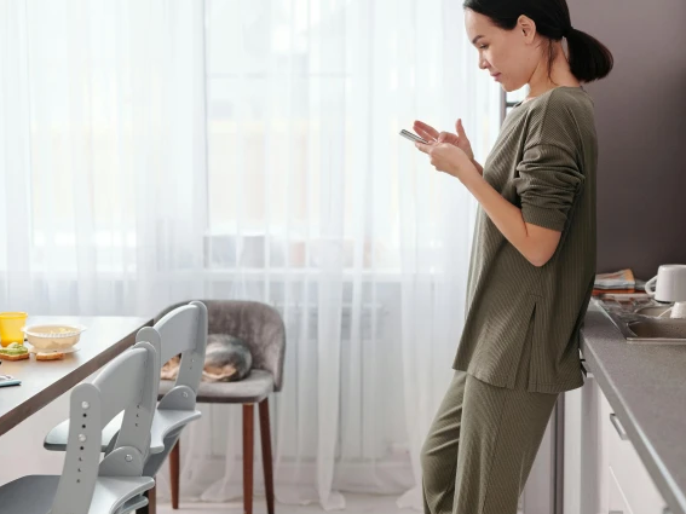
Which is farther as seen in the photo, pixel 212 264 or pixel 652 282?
pixel 212 264

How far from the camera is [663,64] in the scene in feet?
9.07

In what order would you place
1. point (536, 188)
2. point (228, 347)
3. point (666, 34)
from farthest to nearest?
point (228, 347) > point (666, 34) > point (536, 188)

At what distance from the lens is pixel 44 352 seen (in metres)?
2.31

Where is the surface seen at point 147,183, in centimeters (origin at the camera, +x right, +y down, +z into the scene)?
(-70, -26, 353)

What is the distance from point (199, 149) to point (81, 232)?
53 cm

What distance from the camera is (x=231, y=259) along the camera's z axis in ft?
11.8

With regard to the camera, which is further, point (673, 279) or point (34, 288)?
point (34, 288)

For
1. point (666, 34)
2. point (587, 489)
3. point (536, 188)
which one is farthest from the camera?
point (666, 34)

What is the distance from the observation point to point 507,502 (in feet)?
6.31

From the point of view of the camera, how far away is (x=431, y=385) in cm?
353

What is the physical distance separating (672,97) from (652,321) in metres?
0.80

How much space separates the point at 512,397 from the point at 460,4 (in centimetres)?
186

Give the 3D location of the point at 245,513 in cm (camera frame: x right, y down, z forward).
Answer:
(-31, 82, 315)

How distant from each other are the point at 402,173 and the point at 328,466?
1.08 meters

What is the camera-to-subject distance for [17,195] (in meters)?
3.59

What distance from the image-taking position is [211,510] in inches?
136

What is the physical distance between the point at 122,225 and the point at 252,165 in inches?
20.3

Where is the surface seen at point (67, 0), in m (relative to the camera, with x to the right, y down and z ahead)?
(-0.98, -0.91, 3.52)

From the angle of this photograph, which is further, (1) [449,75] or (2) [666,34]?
(1) [449,75]

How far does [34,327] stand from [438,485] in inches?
42.6

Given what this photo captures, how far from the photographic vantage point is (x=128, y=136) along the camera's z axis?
355 centimetres

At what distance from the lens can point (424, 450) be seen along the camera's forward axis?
2196mm
